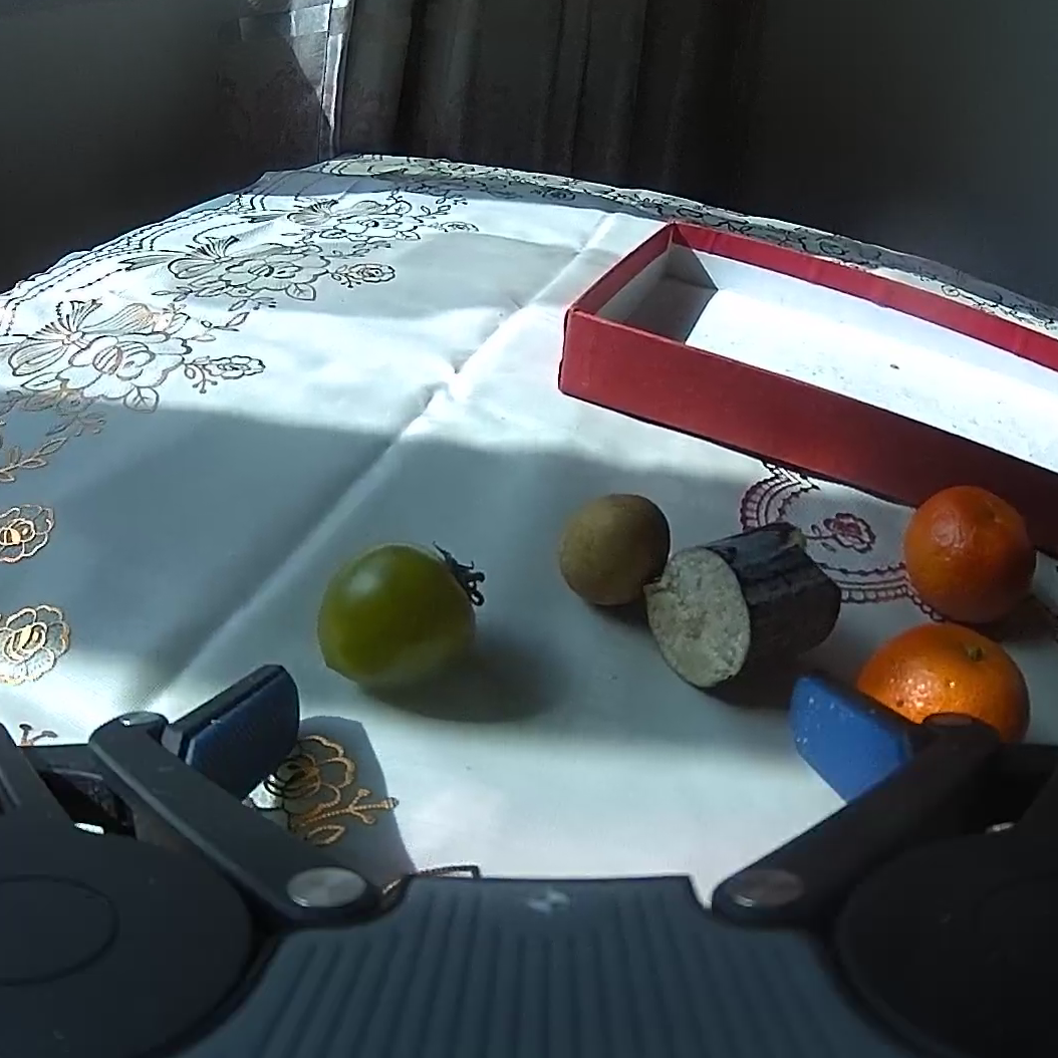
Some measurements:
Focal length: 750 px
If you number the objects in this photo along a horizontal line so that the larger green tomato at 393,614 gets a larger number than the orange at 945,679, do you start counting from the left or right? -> right
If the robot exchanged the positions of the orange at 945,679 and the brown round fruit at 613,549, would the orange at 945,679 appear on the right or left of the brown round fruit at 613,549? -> left
